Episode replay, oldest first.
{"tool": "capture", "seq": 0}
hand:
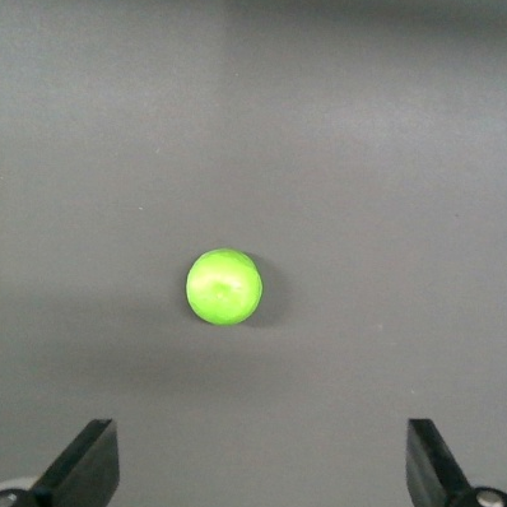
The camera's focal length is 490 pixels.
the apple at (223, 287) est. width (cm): 7.7
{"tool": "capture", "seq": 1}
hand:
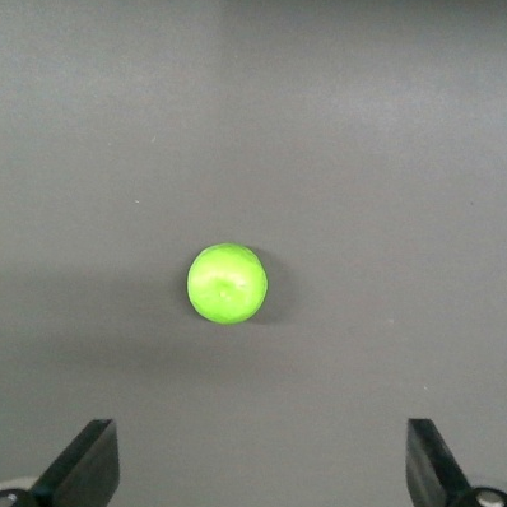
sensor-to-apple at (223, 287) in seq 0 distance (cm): 47.5
